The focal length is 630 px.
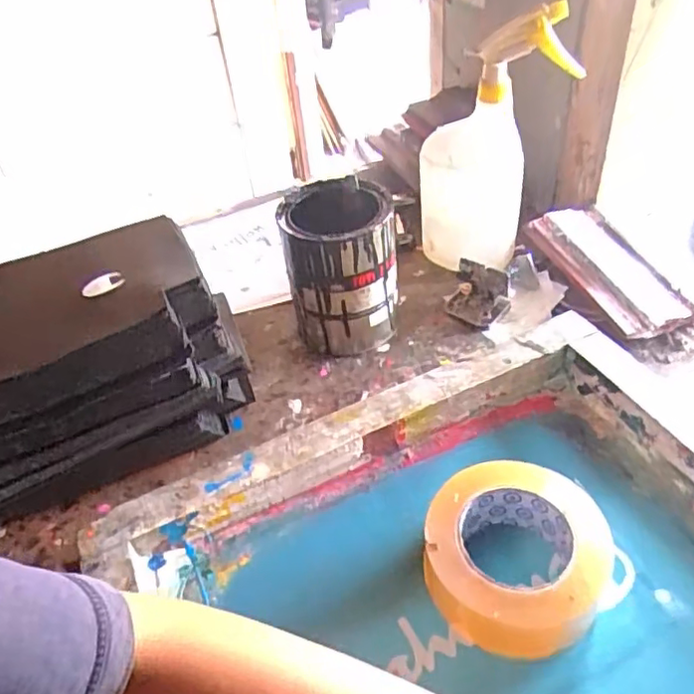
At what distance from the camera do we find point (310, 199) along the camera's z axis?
622 millimetres

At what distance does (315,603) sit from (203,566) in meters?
0.097

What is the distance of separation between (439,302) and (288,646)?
42.6 cm

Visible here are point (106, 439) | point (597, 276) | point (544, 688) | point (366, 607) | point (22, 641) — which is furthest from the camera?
point (597, 276)

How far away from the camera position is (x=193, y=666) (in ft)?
1.030

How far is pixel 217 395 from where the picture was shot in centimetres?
55.1

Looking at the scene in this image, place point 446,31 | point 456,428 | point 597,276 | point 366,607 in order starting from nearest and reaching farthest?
point 366,607
point 456,428
point 597,276
point 446,31

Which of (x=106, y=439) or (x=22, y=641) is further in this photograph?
(x=106, y=439)

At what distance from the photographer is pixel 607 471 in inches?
20.06

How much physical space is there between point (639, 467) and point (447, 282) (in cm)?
28.5

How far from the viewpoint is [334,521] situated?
1.653ft

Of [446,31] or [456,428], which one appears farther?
[446,31]

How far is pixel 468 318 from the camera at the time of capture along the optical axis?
26.07 inches

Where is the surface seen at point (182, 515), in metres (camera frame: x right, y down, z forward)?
(-0.125, 0.128, 0.479)

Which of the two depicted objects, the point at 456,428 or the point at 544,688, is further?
the point at 456,428

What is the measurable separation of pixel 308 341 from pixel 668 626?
398 millimetres

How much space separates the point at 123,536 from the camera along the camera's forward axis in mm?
468

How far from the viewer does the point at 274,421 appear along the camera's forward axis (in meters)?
0.590

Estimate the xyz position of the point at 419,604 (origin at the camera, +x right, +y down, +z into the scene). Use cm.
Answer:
(5.1, 18.1, 44.5)

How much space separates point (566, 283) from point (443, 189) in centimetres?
16.1

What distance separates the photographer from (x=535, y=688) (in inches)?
15.92

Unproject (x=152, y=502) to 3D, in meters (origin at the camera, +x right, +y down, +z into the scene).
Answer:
(-0.150, 0.120, 0.487)

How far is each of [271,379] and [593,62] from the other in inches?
17.88
